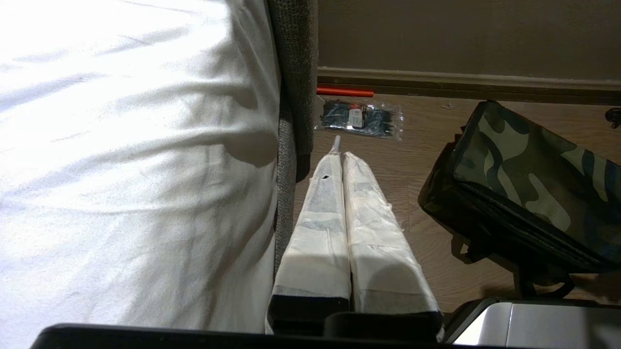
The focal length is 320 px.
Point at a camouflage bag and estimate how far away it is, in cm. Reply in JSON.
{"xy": [520, 190], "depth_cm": 54.6}
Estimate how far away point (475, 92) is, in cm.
80.3
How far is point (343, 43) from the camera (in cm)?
70.6
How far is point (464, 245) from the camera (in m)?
0.693
